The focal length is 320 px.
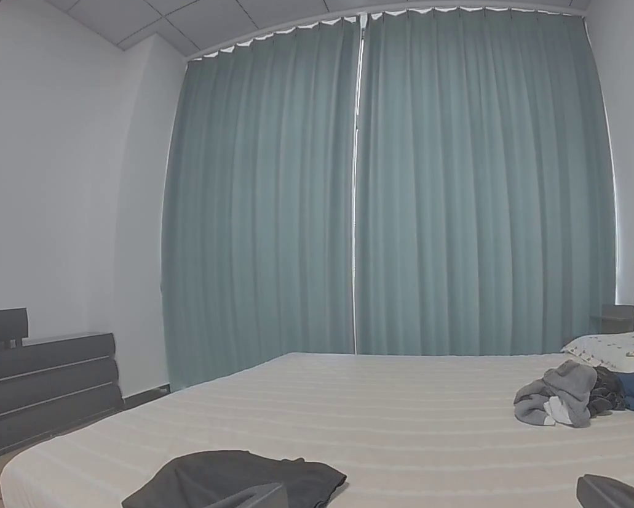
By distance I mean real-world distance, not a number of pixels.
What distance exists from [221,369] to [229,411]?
1630 millimetres

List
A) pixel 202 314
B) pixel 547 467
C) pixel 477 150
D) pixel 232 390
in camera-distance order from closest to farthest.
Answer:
pixel 547 467
pixel 232 390
pixel 477 150
pixel 202 314

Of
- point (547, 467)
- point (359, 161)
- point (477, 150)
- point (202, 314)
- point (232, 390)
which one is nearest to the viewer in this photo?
point (547, 467)

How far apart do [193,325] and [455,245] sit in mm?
1988

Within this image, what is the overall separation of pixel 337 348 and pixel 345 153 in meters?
1.27

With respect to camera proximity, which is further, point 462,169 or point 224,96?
point 224,96

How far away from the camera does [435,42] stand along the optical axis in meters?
2.05

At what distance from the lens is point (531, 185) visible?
1670 mm

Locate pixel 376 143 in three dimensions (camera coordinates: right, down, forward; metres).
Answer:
(0.352, -0.723, 2.078)

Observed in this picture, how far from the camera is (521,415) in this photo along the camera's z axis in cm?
56.6

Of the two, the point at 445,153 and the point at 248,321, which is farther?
the point at 248,321

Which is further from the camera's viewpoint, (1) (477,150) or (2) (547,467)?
(1) (477,150)

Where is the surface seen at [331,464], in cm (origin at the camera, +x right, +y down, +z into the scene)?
(0.5, 36.9, 50.1)

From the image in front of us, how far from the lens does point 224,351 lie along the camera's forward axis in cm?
234.7

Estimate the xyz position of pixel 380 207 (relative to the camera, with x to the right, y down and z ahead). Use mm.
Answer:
(387, -297, 2007)

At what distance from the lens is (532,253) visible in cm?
161.7

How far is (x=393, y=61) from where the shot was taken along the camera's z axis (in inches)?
83.90

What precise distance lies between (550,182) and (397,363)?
1.45 m

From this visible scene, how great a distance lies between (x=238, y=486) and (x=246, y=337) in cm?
190.4

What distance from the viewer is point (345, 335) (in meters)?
2.00

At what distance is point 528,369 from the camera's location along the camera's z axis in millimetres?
1022

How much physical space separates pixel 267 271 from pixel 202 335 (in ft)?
2.45

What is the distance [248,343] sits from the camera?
2.27 m
